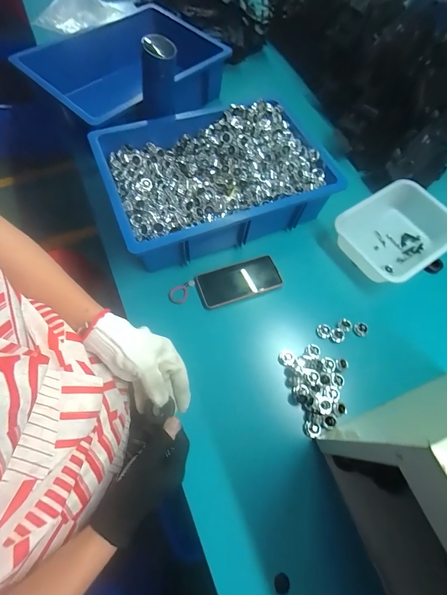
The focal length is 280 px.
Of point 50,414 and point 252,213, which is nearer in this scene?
point 50,414

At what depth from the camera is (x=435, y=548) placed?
414 millimetres

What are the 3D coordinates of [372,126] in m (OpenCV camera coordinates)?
(0.398, -0.456, 0.740)

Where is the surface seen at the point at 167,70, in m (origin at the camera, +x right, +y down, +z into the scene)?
(-0.112, -0.454, 0.553)

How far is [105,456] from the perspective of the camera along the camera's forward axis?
1.054 ft

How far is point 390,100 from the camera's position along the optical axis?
829mm

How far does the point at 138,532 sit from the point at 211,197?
21.44 inches

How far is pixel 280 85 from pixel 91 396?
1.171m

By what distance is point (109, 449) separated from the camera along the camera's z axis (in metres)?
0.328

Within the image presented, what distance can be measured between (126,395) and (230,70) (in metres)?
1.109

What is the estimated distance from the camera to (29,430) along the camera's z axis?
0.251 metres

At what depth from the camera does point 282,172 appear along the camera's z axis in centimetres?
60.1

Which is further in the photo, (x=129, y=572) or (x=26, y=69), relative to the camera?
(x=129, y=572)

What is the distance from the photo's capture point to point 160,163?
652mm

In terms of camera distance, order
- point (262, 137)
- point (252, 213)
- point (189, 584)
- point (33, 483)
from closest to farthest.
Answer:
point (33, 483) < point (252, 213) < point (262, 137) < point (189, 584)

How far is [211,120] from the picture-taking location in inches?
25.57

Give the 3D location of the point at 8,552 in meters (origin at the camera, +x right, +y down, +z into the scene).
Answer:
(-0.179, 0.213, 0.231)

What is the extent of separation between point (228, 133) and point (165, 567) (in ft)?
7.581

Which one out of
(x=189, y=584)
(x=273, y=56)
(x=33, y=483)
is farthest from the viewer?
(x=189, y=584)

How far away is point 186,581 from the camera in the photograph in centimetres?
166.7

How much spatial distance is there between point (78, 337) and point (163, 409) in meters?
0.140

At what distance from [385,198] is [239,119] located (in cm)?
41.3

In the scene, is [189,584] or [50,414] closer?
[50,414]
